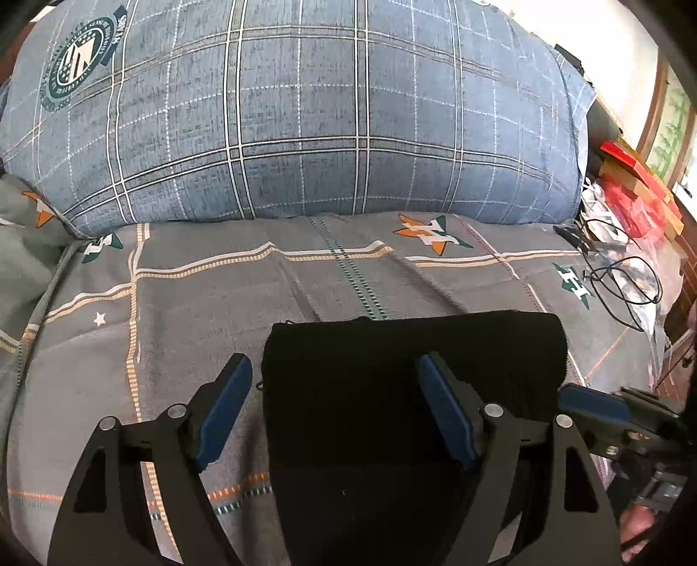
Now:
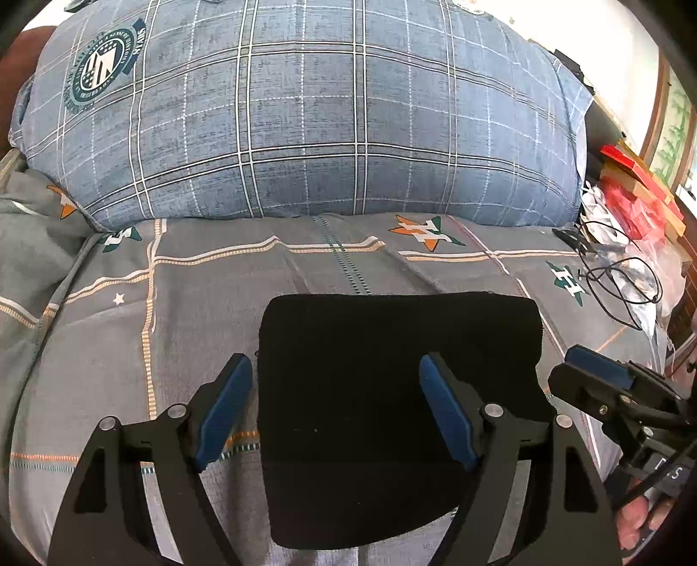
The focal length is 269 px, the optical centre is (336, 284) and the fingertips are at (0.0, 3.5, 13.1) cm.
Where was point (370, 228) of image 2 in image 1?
[373, 230]
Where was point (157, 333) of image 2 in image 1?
[143, 363]
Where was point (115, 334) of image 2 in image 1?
[97, 361]
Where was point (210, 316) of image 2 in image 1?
[200, 340]
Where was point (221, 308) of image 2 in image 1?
[213, 330]
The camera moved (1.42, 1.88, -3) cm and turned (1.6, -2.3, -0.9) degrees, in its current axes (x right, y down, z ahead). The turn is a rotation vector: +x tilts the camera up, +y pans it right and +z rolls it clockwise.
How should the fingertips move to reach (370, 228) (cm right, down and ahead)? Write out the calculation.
In image 1: (373, 230)
Lens distortion: small
Corrected for the turn = (373, 230) rotated by (-1.6, 2.3, 0.9) degrees = (385, 238)
Parallax in x = 385 - 370 = 15 px
Pixels from centre = 385 - 336 = 49 px
Depth = (focal length * move right - pixels from centre * move ahead) / parallax = (269 * 1.42 - 49 * (-3)) / 15 = (381.98 - (-147)) / 15 = 528.98 / 15 = 35.3 cm
Right of the camera ≈ 4.5 cm
Down from the camera ≈ -7.5 cm
From the fingertips = (right, down, depth) - fingertips = (4.5, -7.5, 35.3) - (0.0, 3.5, 13.1) = (4.5, -11.0, 22.2) cm
Between the fingers? no
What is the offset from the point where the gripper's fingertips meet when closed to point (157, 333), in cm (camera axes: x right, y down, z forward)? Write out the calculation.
In image 1: (143, 363)
Lens distortion: too large to triangulate
Depth ≈ 19.6 cm
Right of the camera ≈ -15.7 cm
Down from the camera ≈ 4.3 cm
From the fingertips = (right, down, depth) - fingertips = (-15.7, 4.3, 19.6) - (0.0, 3.5, 13.1) = (-15.7, 0.8, 6.5) cm
Between the fingers? no
